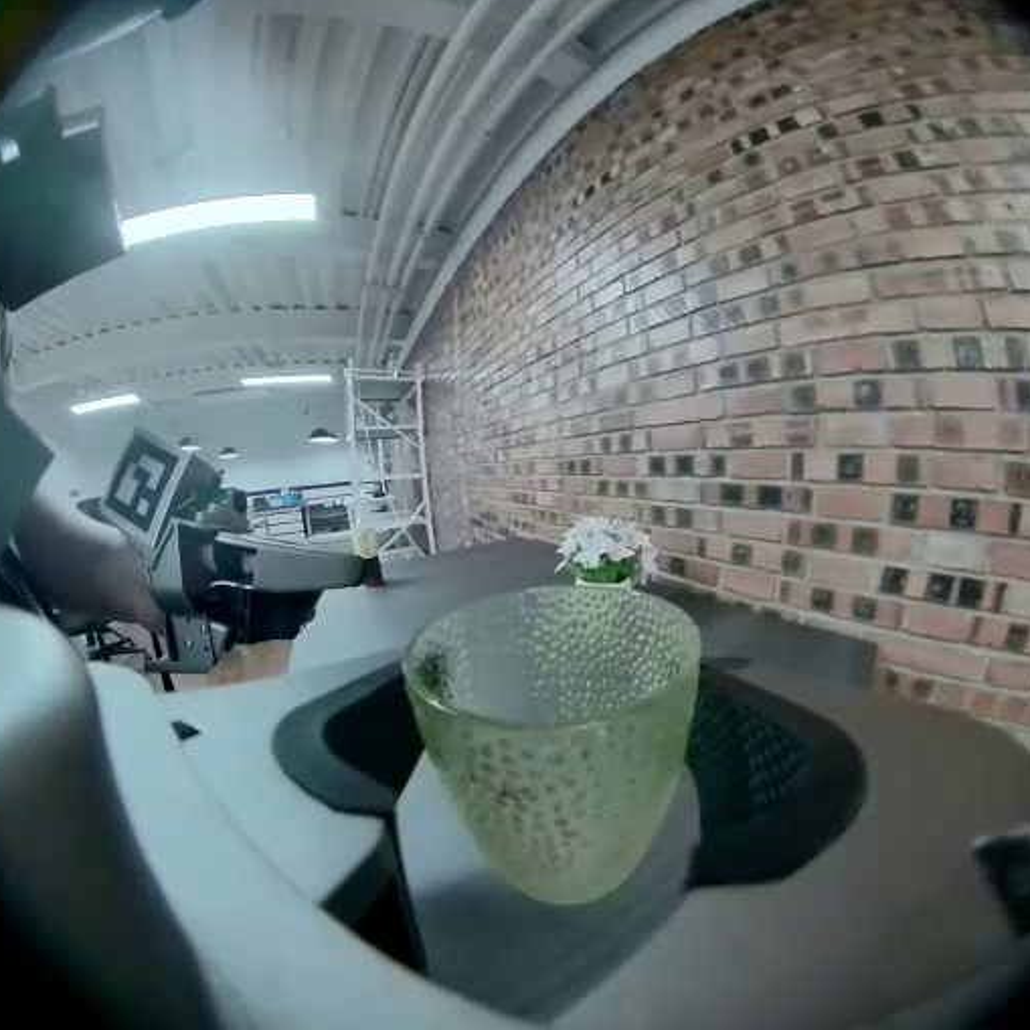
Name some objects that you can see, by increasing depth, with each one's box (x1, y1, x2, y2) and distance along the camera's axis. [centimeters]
- small bottle: [352, 528, 384, 587]; 76.3 cm
- white metal scaffold: [344, 362, 435, 556]; 315.2 cm

